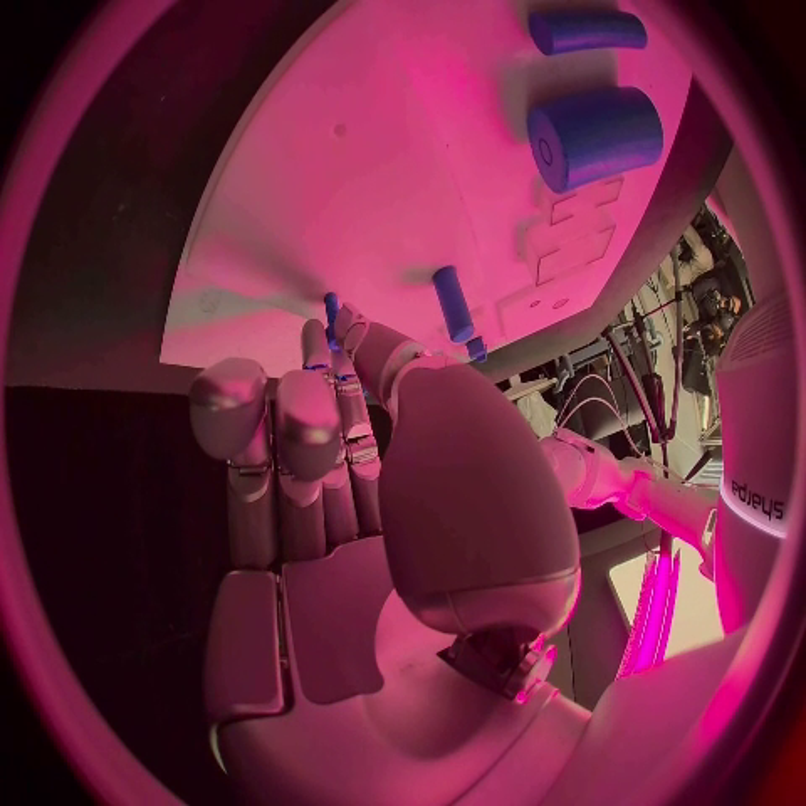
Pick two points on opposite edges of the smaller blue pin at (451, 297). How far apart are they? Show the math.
Real size ≈ 4.3 cm
Edges: (442, 267), (464, 341)
Size in the image = √((464 - 442)² + (341 - 267)²) = 77 px
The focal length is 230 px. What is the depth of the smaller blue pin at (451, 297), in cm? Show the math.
Distance = focal length × real size / size in the image = 230 × 4.3 / 77 = 12.8 cm
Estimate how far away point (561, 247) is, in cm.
12.0
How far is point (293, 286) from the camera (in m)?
0.12
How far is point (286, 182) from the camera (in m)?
0.07
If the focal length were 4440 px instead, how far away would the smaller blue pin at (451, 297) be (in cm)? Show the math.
Distance = focal length × real size / size in the image = 4440 × 4.3 / 77 = 247.9 cm
